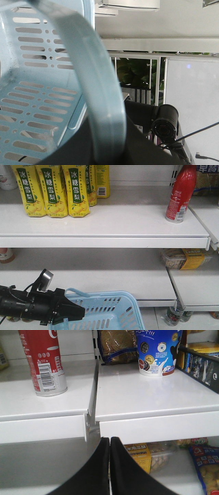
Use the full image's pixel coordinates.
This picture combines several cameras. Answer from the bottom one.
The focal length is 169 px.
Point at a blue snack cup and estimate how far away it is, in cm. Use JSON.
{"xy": [159, 352], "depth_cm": 29.3}
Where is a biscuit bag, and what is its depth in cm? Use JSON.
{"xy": [116, 344], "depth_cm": 41.1}
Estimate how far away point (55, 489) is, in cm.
6.1
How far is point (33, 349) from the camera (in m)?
0.240
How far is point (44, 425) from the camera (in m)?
0.215
